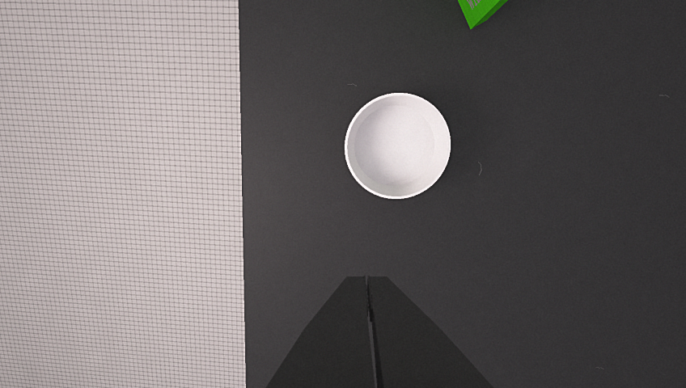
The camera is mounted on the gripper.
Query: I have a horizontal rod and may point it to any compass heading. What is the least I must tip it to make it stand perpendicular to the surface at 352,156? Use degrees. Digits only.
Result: 13
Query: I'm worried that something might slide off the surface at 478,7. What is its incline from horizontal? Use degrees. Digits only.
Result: 90
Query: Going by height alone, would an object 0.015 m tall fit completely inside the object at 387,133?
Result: Yes
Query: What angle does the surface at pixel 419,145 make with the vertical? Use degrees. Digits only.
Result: 90
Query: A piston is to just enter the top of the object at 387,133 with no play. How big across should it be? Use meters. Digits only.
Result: 0.091
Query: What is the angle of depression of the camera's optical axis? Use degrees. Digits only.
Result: 78
